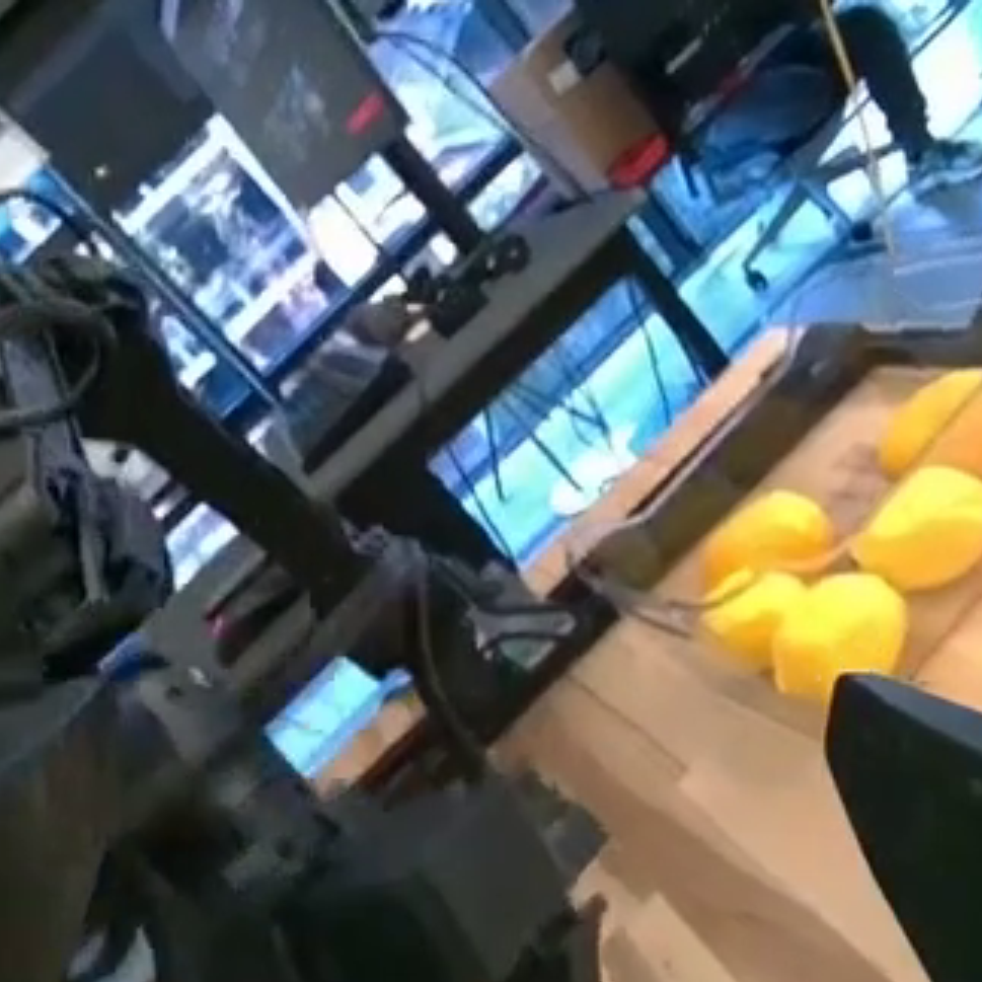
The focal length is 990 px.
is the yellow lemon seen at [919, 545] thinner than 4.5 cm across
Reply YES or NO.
NO
